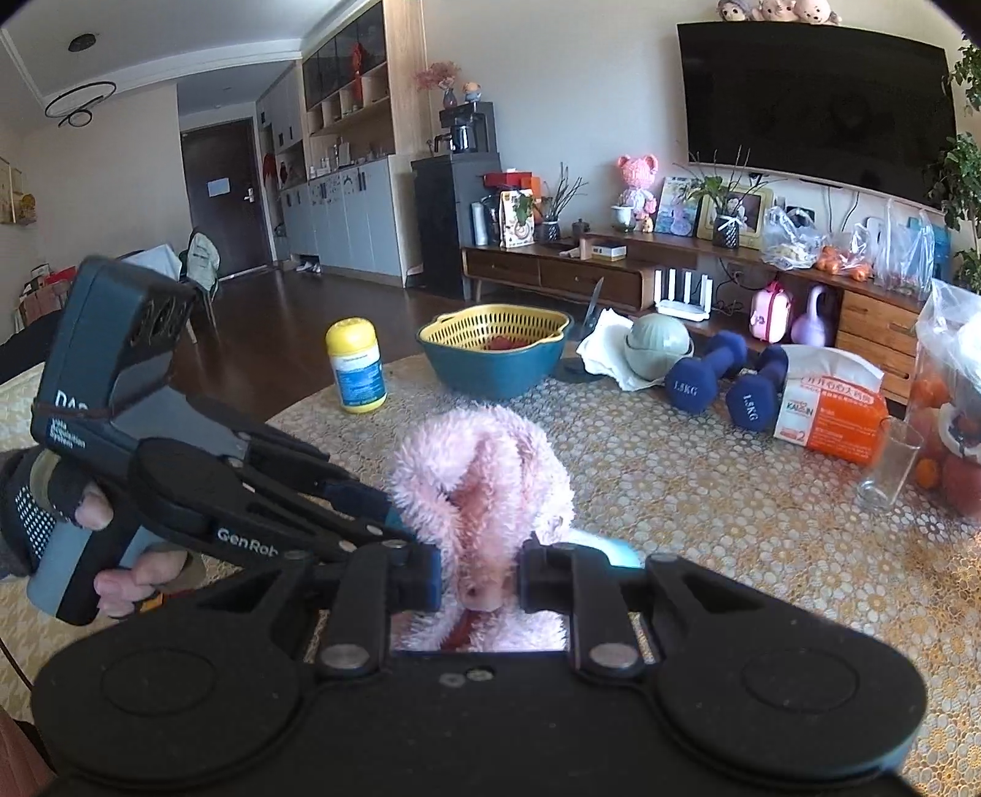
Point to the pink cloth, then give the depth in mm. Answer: (x=485, y=485), 113 millimeters
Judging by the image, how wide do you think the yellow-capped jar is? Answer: 62 millimeters
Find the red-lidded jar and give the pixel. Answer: Not in this picture
